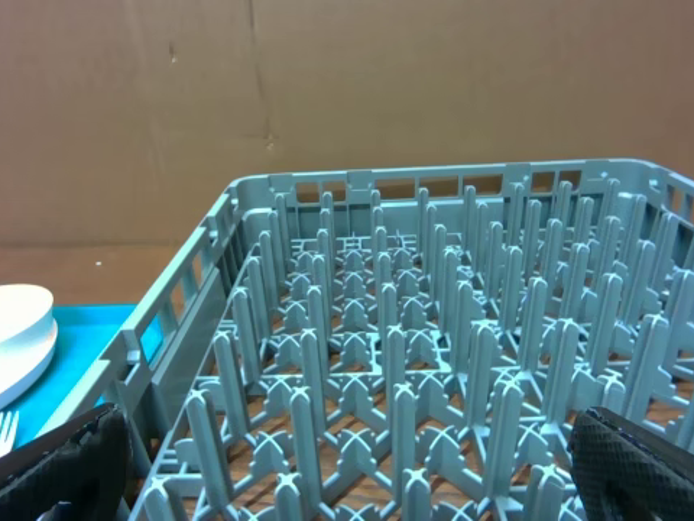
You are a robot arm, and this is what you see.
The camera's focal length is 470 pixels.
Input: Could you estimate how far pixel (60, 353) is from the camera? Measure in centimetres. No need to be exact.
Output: Approx. 42 centimetres.
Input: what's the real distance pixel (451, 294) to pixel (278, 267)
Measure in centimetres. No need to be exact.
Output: Approx. 20 centimetres.
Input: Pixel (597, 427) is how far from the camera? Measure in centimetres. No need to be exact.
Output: Approx. 9 centimetres.
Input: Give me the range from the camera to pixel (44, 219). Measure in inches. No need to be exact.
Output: Approx. 25 inches.
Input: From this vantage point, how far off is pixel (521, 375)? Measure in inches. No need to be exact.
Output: Approx. 14 inches.
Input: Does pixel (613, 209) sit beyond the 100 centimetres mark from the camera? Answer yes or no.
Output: No.
